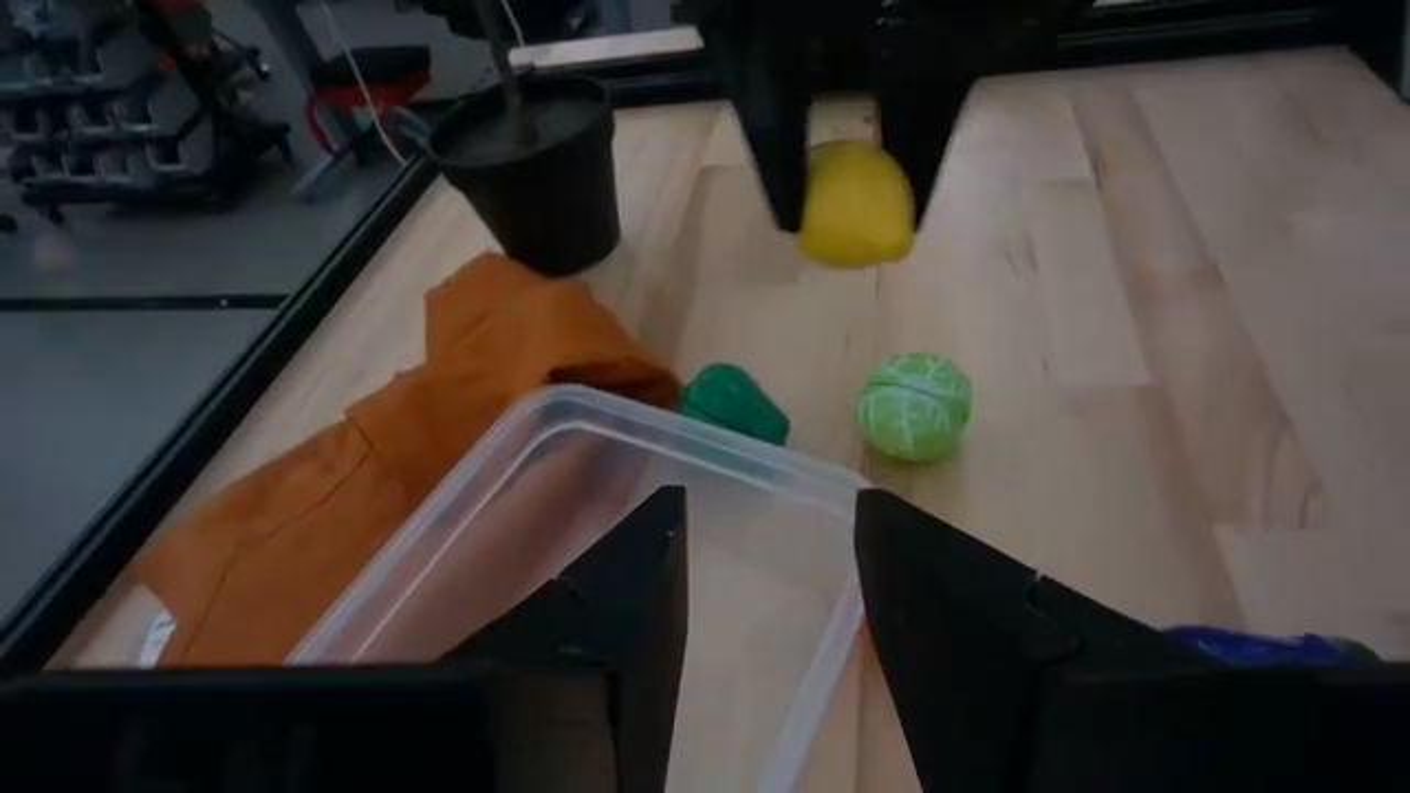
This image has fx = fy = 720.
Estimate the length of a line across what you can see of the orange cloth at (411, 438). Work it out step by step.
Actual size ~ 26.3 cm
Endpoints: (163, 600), (606, 311)
Size in the image = sqrt((606 - 163)**2 + (600 - 311)**2) = 529 px
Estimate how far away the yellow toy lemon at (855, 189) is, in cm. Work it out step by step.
Actual size ~ 4.2 cm
Endpoints: (855, 142), (855, 267)
Size in the image = 267 - 142 = 125 px
Distance from the camera = focal length * actual size / size in the image = 720 * 4.2 / 125 = 24.2 cm
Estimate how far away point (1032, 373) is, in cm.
36.3
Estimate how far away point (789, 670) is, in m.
0.28
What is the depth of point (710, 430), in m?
0.28
